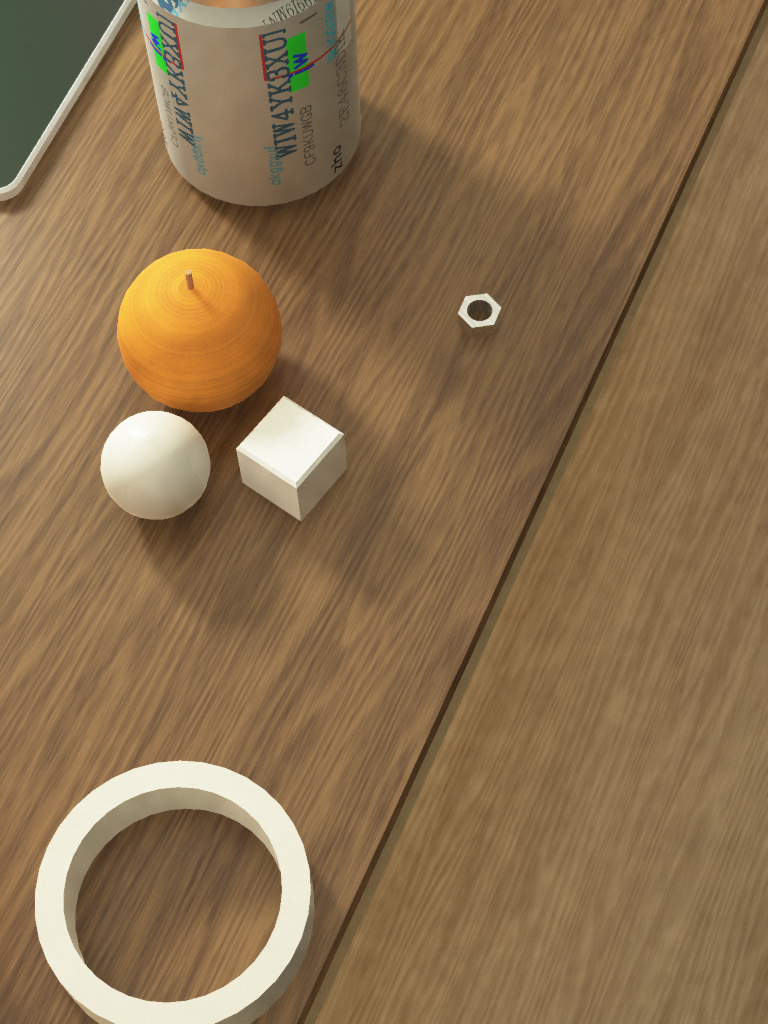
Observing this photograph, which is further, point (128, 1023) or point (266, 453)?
point (266, 453)

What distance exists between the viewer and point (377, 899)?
1296mm

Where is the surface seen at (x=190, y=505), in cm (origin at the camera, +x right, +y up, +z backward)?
(-7.6, 0.3, -70.0)

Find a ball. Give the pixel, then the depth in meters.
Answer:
[155,465], 0.681 meters

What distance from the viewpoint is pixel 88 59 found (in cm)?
81.9

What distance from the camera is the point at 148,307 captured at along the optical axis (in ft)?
2.28

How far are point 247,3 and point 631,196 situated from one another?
201 millimetres

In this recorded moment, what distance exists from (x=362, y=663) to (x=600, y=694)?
0.71 meters

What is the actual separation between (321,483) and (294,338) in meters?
0.08

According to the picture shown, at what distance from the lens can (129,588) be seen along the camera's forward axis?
27.61 inches

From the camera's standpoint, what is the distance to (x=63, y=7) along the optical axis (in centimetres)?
83.4

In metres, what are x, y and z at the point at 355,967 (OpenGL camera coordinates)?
(-0.020, -0.325, -1.273)

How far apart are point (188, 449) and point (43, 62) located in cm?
23.8

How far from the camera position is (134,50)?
32.73 inches

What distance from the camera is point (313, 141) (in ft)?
2.47

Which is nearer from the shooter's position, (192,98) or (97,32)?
(192,98)

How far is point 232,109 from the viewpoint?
72.5 cm

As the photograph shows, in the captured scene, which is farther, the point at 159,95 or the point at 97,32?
the point at 97,32
